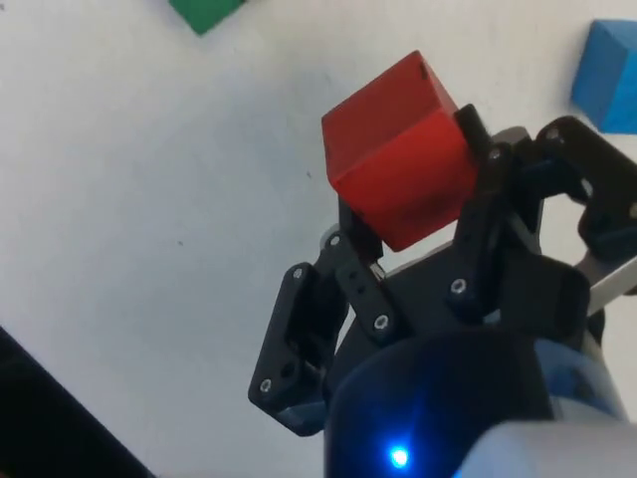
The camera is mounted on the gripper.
1. Compare point <240, 360> with point <167, 107>: which one is closer to the camera?
point <167, 107>
2. Is point <190, 20> more than 0.52 metres from where the picture was taken? Return a boolean.
False
3. Range to point <73, 145>, in m? Digits only.
0.398
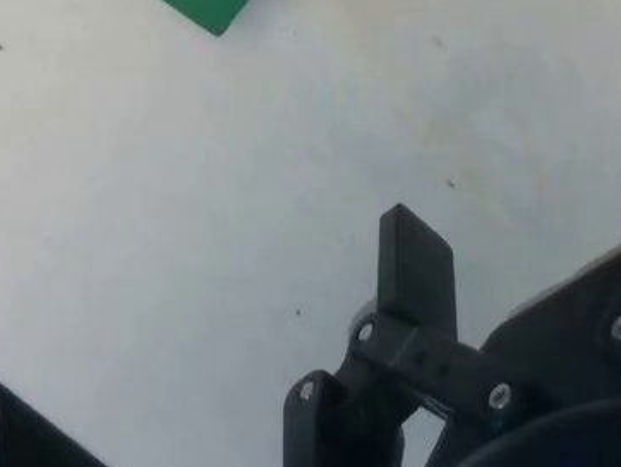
4. Compare point <393, 177> with point <206, 351>: which one is closer to the camera?
point <393, 177>
5. Is point <83, 361> more than 1 metre from where the picture was taken? Return a boolean.
False
6. Range to point <211, 325>, in m? Digits only.
0.546
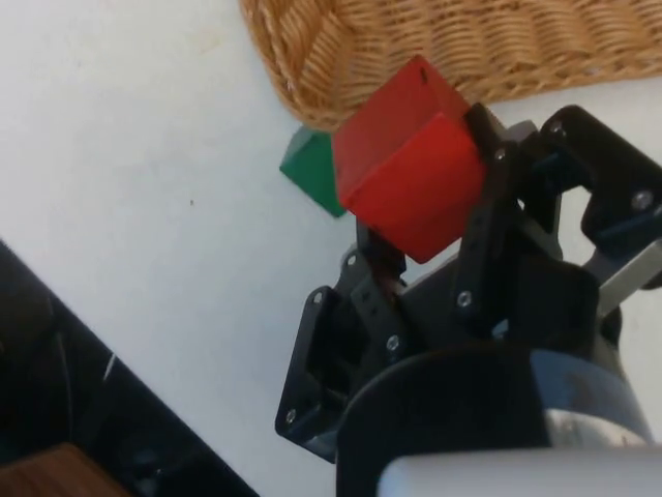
7. Compare point <223, 203> with point <555, 60>: which one is closer to the camera?
point <555, 60>
8. Is point <193, 252> more than 0.3 metres from where the picture was taken? Return a boolean.
True
9. Range to point <287, 69>, in m? Digits only.
0.325
